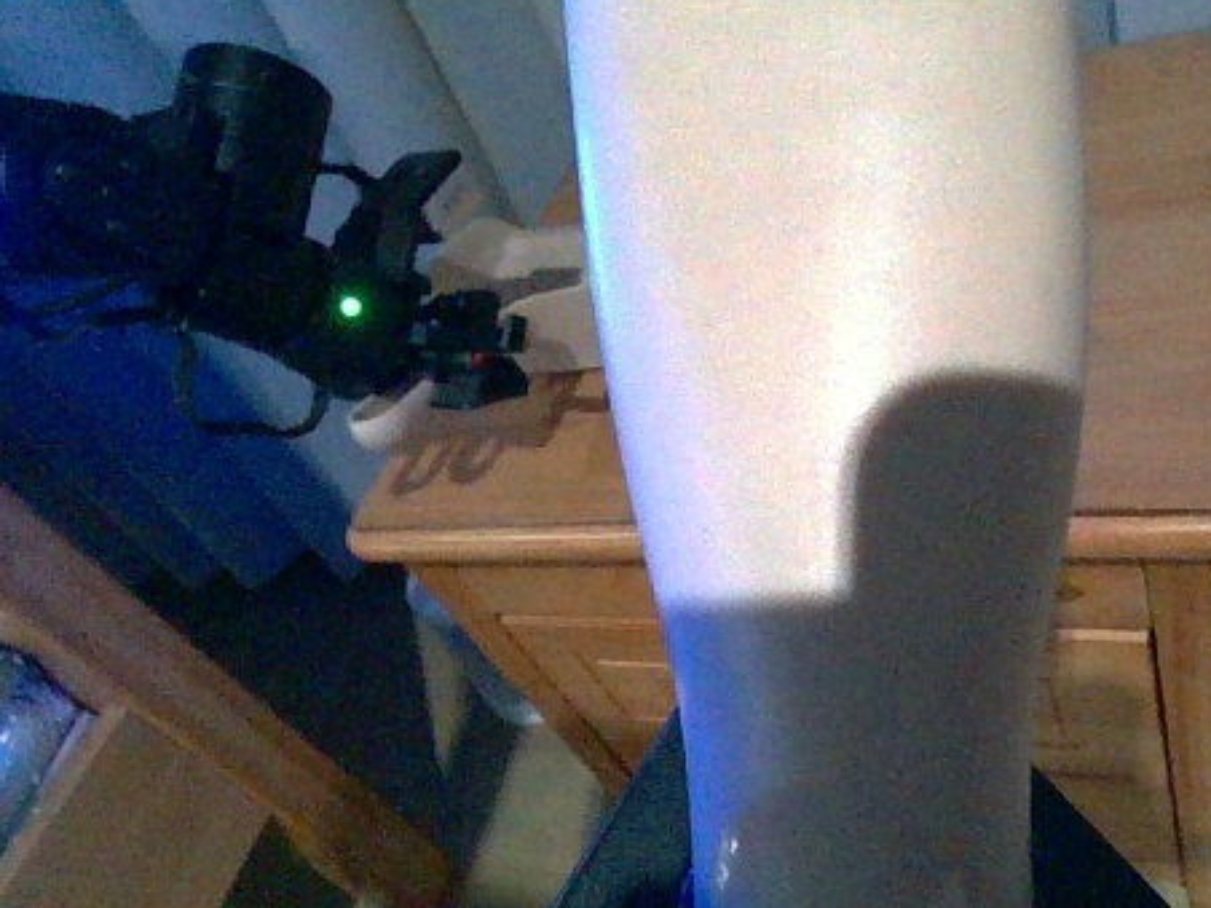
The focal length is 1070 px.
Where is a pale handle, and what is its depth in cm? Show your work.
Position in the image: (813, 223)
Opposite edges: (629, 474), (1078, 436)
Apparent span = √((1078 − 629)² + (474 − 436)²) = 451 px
Physical span ≈ 3.1 cm
Depth = focal length × physical span ÷ apparent span = 1070 × 3.1 ÷ 451 = 7.4 cm
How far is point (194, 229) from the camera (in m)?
0.387
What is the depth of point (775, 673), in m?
0.067
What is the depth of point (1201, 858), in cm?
64.2
